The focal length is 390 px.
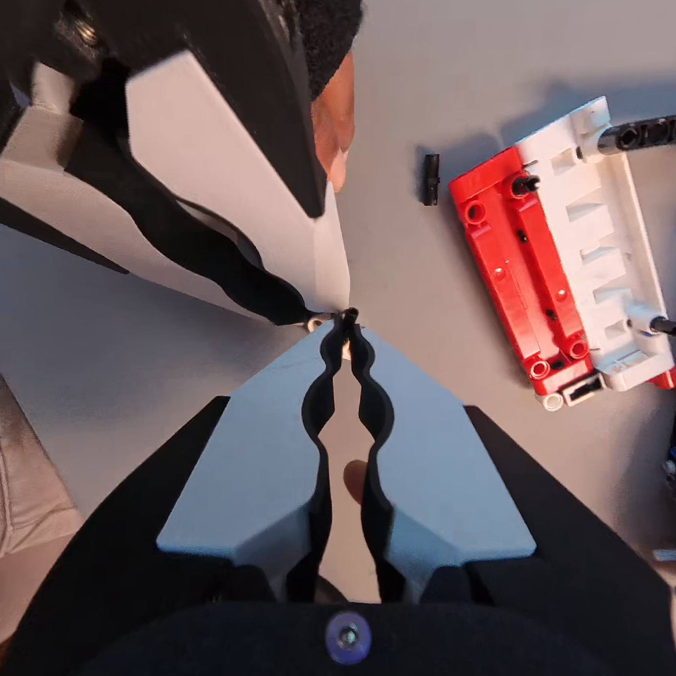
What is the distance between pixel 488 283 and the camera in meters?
0.14

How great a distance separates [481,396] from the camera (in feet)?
0.55

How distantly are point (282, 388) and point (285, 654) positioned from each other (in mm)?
60

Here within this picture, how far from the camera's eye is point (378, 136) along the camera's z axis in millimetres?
138

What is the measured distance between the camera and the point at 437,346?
0.16 m

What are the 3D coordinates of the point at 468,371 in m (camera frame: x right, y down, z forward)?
(0.056, 0.014, 0.165)

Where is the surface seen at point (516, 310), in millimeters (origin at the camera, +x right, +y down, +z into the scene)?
(65, -10, 141)

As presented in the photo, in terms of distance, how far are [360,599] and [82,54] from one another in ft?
0.87

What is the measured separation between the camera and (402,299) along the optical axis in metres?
0.16

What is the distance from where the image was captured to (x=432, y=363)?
16.7 centimetres

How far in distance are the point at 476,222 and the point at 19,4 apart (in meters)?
0.12

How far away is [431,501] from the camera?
0.226ft

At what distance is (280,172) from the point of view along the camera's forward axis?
0.268ft

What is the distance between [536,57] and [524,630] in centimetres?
14.9

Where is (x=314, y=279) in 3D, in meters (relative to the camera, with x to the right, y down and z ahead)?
(-0.007, -0.016, 0.115)

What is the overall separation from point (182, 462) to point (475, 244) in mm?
111

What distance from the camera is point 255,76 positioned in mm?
65

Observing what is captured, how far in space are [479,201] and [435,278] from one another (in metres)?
0.03
